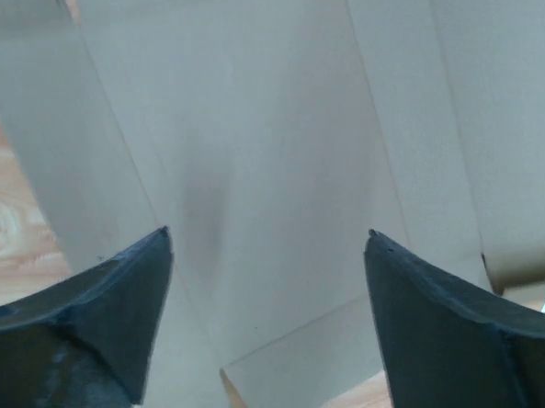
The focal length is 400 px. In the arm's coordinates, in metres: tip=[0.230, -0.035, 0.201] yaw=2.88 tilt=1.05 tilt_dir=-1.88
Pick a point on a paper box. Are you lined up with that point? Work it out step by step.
Paper box: pixel (274, 108)
Where the gripper would land if it went straight down: (249, 246)
Error right in the picture ≈ 0.014 m
Error up in the picture ≈ 0.098 m
Picture right, in the arm's axes = (cos(yaw), sin(yaw)) = (cos(2.88), sin(2.88)) = (-0.966, 0.259)
Picture up, in the arm's axes = (-sin(yaw), cos(yaw)) = (-0.259, -0.966)
Move = error right × picture right + error up × picture up = 0.014 × (-0.966, 0.259) + 0.098 × (-0.259, -0.966) = (-0.039, -0.091) m
New position = tip + move = (0.230, -0.035) + (-0.039, -0.091) = (0.191, -0.126) m
Distance to move = √((-0.039)² + (-0.091)²) = 0.099 m
Lined up (within 0.02 m)? 0.099 ≥ 0.02, so no
